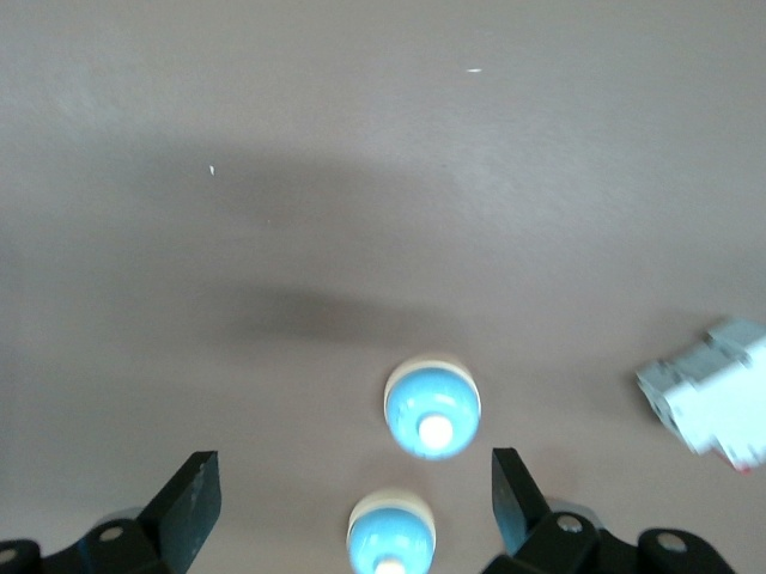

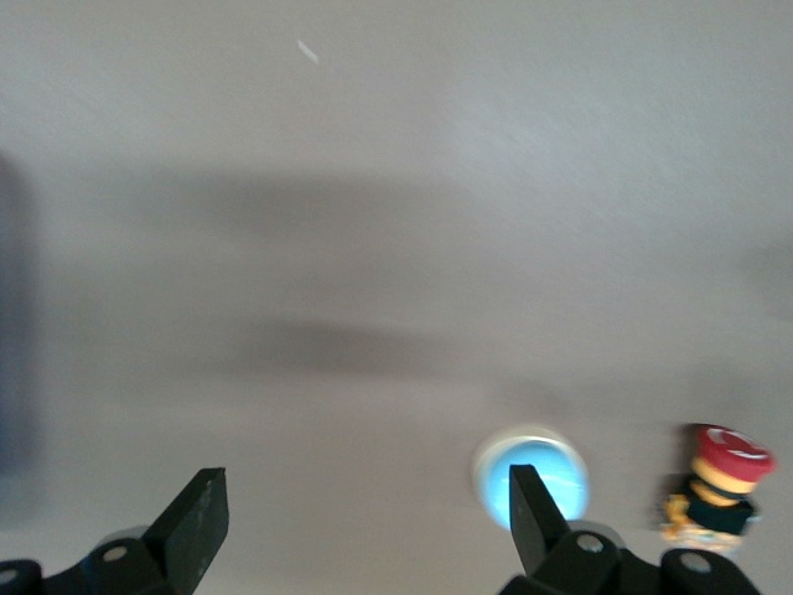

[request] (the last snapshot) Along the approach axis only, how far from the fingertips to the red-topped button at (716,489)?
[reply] Looks like 99 millimeters.
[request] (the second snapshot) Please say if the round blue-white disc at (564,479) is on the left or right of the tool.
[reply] Right!
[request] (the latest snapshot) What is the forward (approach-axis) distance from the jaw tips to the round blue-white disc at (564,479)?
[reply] It's 100 millimeters.
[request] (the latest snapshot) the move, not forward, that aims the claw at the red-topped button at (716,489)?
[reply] Approximately 193 millimeters to the right and 61 millimeters down.
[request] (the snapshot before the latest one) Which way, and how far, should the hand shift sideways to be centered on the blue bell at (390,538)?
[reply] About 15 millimeters to the right, I think.
